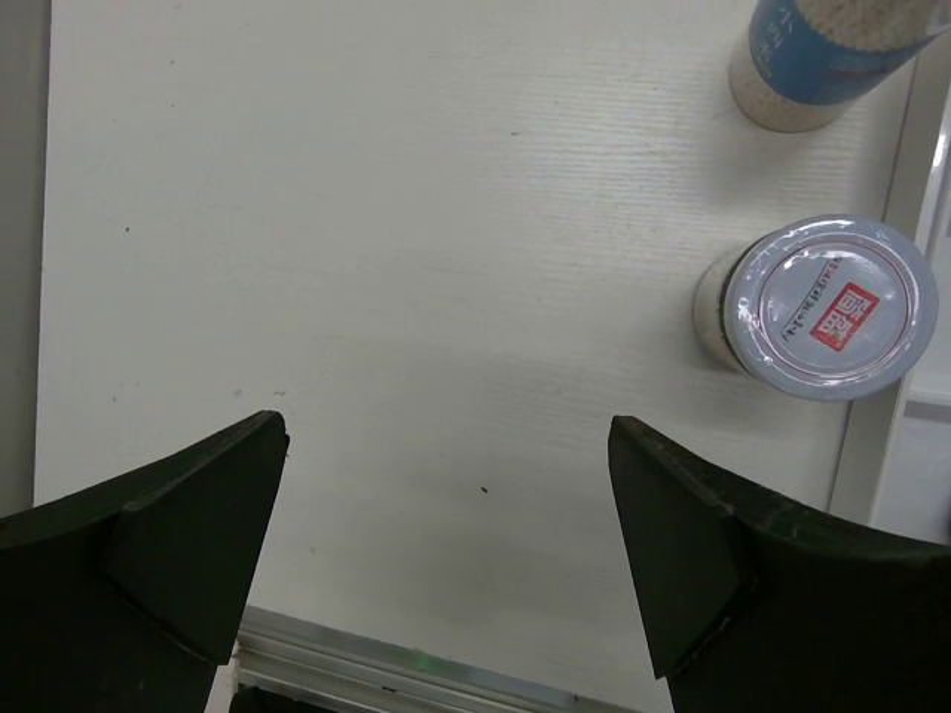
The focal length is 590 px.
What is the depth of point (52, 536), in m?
0.071
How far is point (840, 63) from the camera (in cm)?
19.4
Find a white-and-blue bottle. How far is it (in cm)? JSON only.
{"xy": [810, 61], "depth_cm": 20.1}
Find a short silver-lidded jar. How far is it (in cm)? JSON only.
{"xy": [840, 308], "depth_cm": 18.6}
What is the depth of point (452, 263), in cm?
31.3
